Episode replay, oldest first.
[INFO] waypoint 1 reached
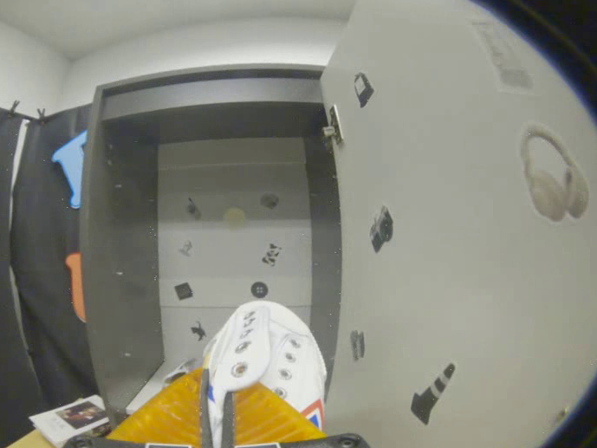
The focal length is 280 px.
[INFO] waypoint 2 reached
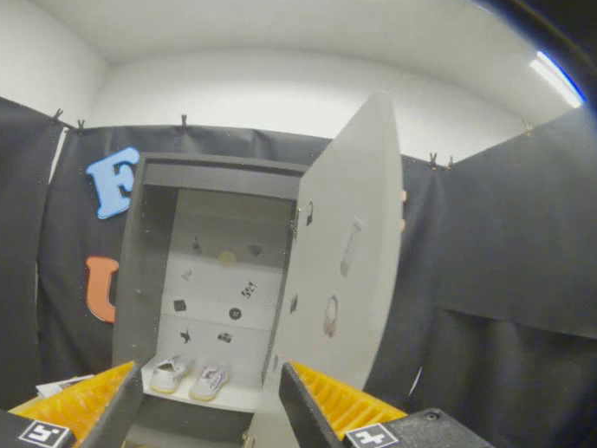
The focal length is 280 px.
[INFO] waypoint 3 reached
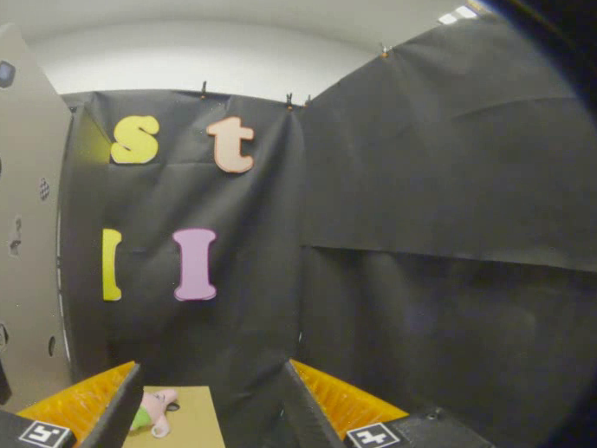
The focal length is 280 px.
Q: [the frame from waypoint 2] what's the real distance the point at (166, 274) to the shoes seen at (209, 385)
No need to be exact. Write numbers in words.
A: Fifteen inches.
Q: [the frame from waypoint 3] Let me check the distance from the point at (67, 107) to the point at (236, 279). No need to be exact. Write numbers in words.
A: Thirty-six inches.
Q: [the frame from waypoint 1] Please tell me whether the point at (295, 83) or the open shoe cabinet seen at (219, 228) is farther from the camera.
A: The open shoe cabinet seen at (219, 228).
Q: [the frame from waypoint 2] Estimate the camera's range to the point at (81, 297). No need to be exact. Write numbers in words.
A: Thirty-four inches.
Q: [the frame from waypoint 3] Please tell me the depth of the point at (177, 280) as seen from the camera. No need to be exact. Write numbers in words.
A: Thirty-nine inches.
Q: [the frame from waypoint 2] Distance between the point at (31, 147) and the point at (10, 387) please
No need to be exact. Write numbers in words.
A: Fifty-one inches.
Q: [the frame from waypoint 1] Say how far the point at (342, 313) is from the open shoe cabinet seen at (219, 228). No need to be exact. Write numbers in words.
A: Fourteen inches.
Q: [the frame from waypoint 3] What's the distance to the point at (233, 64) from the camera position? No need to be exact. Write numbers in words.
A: Forty-eight inches.
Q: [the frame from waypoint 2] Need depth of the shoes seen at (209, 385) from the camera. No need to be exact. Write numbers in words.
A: Twenty-one inches.
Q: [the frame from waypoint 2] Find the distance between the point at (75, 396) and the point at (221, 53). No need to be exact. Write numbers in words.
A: Eighty-two inches.
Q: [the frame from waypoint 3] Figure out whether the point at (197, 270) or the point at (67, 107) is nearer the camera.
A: The point at (67, 107).
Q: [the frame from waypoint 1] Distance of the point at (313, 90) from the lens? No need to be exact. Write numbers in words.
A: Fifteen inches.
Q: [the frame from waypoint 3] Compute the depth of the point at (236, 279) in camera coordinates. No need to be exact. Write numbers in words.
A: Forty-three inches.
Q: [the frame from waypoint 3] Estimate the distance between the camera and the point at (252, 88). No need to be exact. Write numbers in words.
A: Forty-eight inches.
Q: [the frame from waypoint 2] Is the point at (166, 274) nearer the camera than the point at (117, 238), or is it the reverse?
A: The point at (166, 274).
